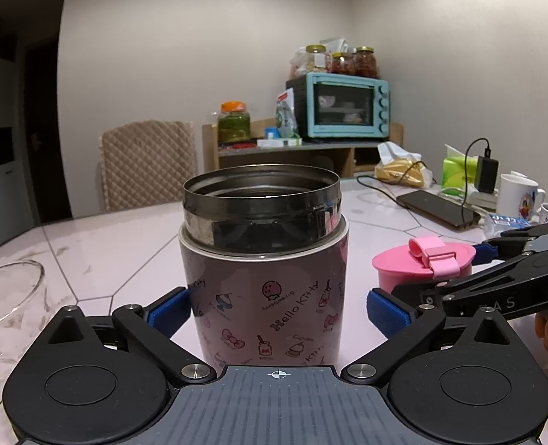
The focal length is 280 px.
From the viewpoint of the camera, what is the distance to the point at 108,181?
3.399ft

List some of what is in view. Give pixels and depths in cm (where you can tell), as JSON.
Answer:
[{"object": "uncapped Hello Kitty flask", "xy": [264, 270], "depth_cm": 10.5}, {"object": "glass bowl", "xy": [2, 296]}]

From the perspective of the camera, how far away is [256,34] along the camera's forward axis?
1.177 m

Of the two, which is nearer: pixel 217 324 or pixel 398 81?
pixel 217 324

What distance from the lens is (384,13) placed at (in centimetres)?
104.7

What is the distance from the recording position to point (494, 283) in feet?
0.391

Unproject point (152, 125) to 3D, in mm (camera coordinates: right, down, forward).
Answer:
(-516, -410, 1073)

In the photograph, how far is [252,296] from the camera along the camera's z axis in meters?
0.109

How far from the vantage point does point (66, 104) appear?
988 millimetres

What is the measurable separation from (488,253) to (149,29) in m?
1.465

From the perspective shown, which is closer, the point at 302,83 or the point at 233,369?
the point at 233,369

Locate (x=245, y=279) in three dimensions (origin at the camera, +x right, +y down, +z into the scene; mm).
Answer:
(-11, 22, 107)

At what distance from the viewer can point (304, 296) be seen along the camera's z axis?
113mm

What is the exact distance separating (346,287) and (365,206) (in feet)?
0.881

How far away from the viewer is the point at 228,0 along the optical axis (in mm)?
1069

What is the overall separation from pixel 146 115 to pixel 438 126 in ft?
4.246

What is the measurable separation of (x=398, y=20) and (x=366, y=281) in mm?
1336

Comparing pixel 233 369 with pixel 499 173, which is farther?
pixel 499 173
